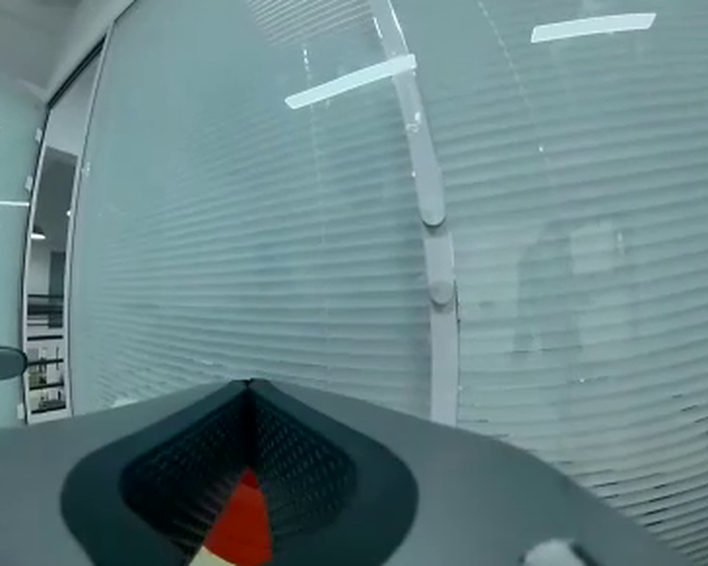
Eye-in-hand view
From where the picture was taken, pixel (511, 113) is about 356 mm away.
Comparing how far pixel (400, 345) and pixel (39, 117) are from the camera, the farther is pixel (39, 117).
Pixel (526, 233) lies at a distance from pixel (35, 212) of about 2226 mm.
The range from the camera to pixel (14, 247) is 909 mm.
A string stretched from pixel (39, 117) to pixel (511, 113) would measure 2331 mm.
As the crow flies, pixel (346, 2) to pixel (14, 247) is 1997 mm.
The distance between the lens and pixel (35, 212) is 1034 mm.
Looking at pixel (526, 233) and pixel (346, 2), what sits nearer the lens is pixel (526, 233).
